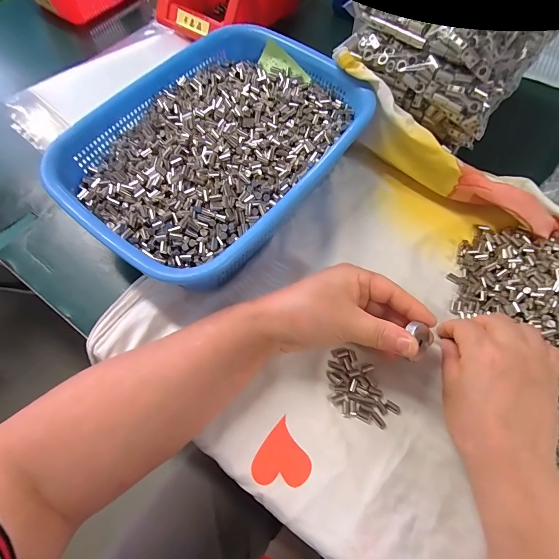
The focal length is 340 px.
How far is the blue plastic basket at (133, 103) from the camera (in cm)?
33.8
